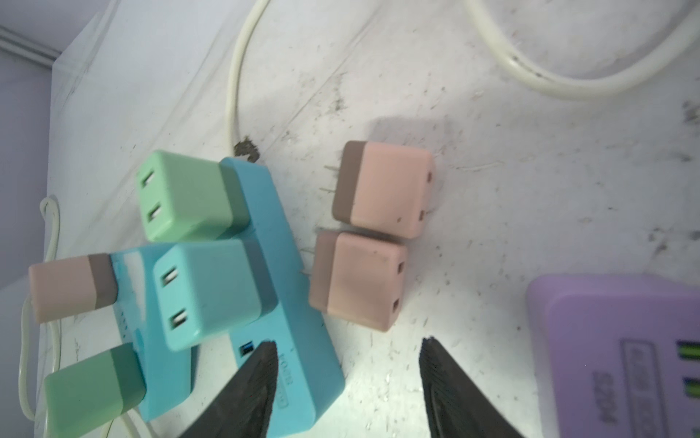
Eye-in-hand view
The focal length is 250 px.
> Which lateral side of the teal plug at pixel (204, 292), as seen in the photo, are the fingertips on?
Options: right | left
right
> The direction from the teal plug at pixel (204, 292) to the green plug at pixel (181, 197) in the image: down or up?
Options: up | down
up
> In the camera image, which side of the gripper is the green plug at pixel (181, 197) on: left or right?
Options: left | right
left
